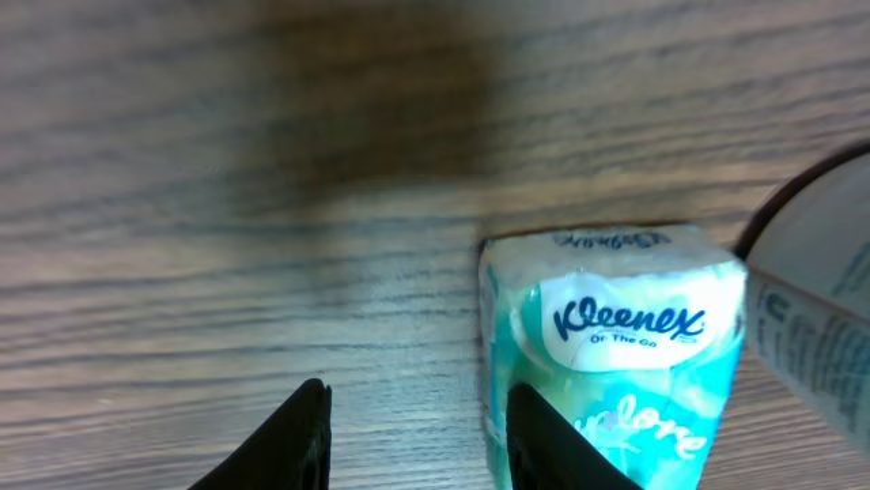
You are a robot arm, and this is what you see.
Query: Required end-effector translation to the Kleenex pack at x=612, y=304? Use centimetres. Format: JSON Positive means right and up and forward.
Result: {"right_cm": 3.6, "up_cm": 2.3, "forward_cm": 0.3}
